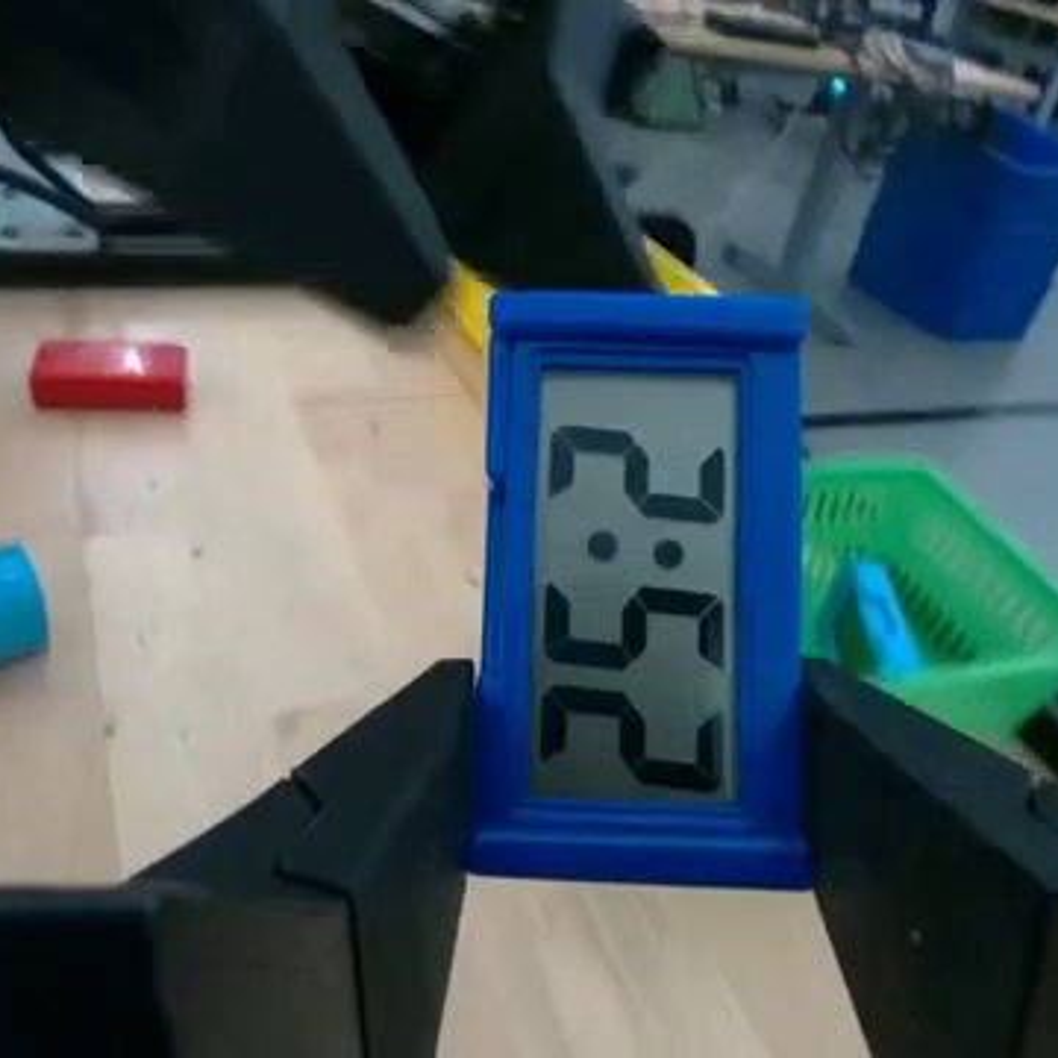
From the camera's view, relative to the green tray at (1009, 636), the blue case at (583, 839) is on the left.
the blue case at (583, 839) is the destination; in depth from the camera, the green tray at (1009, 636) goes closer
